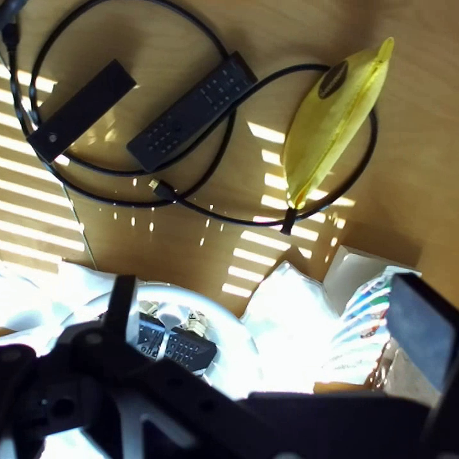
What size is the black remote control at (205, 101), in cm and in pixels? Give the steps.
Actual size ≈ 17.5 cm
Edge pixels: (138, 161), (247, 66)
Size in pixels = √((247 − 138)² + (161 − 66)²) = 145 px
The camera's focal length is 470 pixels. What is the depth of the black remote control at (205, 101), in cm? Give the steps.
Depth = focal length × actual size / size in pixels = 470 × 17.5 / 145 = 56.7 cm
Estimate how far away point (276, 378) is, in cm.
68.5
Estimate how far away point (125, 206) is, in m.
0.629
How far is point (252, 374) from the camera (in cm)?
55.7
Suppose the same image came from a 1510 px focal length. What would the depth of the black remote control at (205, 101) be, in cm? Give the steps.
Depth = focal length × actual size / size in pixels = 1510 × 17.5 / 145 = 182.2 cm
